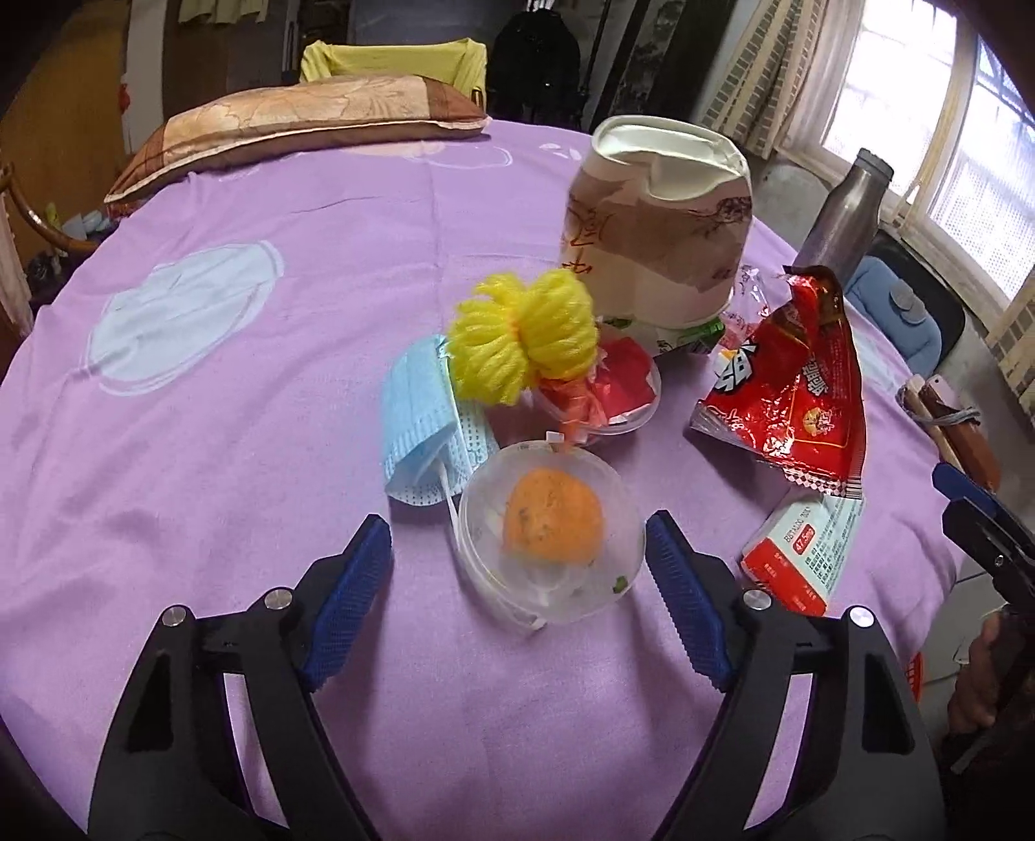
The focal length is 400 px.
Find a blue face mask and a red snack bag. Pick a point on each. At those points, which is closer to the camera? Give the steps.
Blue face mask: at (426, 426), depth: about 11.7 cm
Red snack bag: at (796, 381), depth: about 15.9 cm
Depths: 11.7 < 15.9
Closer: blue face mask
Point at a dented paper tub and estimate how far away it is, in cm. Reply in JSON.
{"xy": [657, 226], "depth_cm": 13.4}
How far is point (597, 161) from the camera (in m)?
0.115
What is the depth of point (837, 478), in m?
0.137
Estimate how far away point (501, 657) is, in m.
0.110
